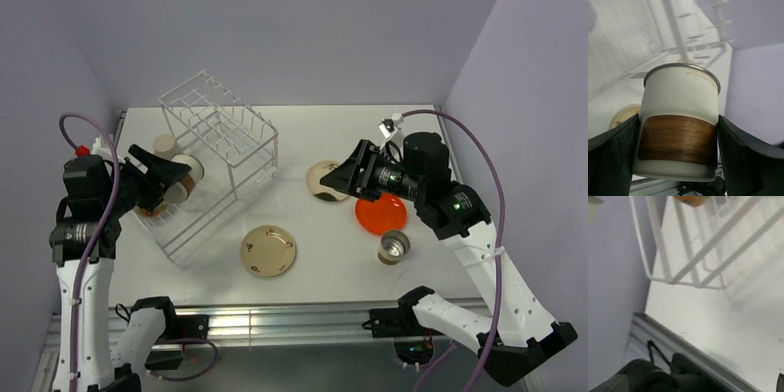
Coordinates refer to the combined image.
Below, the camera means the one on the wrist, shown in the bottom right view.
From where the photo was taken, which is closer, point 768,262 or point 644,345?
point 768,262

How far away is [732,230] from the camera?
64.9cm

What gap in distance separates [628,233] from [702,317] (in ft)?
0.882

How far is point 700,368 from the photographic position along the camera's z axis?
67.3 centimetres

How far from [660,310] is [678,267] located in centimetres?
10.4

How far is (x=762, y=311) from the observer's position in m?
0.580

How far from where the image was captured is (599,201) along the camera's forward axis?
0.393m

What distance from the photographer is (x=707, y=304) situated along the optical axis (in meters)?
0.694

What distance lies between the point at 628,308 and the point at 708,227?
0.297 m

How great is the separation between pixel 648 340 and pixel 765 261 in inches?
13.58

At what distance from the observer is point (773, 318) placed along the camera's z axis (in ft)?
1.839

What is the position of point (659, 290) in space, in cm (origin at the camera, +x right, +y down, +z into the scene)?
(-5.3, -0.5, 83.1)

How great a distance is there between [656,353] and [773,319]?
1.050 feet

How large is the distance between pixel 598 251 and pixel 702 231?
9.30 inches

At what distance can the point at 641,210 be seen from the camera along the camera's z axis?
0.852 meters

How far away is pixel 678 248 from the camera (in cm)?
77.9

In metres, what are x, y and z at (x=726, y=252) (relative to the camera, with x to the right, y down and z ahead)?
(0.067, -0.067, 0.660)

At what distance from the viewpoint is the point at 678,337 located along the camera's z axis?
29.80 inches

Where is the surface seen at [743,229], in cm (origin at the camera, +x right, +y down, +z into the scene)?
(9.1, -10.0, 62.9)
